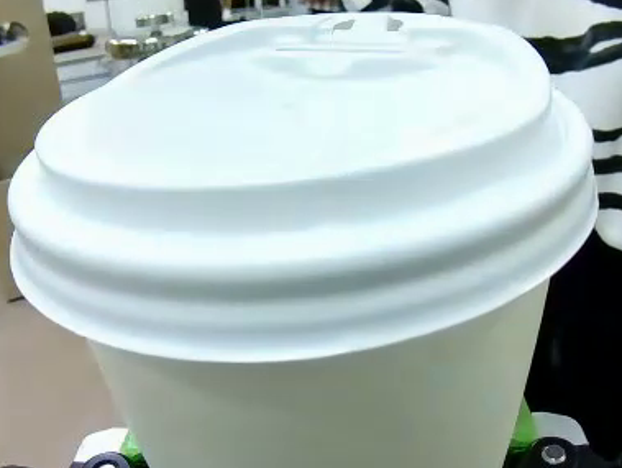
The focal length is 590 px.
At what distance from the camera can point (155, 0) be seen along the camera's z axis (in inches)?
230.27

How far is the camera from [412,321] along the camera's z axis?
0.196ft

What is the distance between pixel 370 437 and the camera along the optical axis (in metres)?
0.073

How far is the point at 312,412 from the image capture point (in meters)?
0.069

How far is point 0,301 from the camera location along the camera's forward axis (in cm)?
41.3
